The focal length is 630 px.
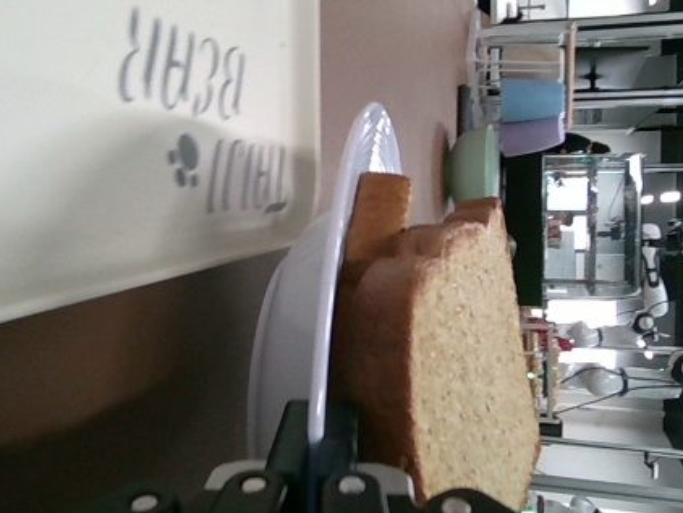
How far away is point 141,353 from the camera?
0.667 feet

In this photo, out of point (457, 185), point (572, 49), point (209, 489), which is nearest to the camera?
point (209, 489)

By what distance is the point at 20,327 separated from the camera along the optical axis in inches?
6.16

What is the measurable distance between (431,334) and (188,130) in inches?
4.72

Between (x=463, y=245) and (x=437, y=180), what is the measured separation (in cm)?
59.9

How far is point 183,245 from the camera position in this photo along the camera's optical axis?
224 millimetres

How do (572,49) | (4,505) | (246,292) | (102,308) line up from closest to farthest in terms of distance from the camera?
(4,505) → (102,308) → (246,292) → (572,49)

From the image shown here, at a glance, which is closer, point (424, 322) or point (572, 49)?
point (424, 322)

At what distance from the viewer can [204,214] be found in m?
0.24

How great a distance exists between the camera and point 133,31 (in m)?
0.19

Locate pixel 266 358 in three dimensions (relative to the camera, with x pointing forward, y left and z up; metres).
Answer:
(0.174, 0.020, -0.028)

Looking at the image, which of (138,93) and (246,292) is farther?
(246,292)

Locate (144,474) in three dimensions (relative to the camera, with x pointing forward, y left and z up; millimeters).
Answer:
(208, 63, -70)

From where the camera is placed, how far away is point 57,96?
0.535 ft

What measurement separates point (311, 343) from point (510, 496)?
89mm

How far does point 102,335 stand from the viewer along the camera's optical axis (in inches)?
7.32

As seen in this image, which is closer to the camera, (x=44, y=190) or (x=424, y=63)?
(x=44, y=190)

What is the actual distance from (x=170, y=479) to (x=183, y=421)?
0.064 ft

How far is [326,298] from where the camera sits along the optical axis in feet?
0.50

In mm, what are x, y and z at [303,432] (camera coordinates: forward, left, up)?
(145, 9, -40)

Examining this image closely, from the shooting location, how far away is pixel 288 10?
1.002 feet

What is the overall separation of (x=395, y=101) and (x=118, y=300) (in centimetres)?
40.4

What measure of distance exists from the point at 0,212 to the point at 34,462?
0.210 feet
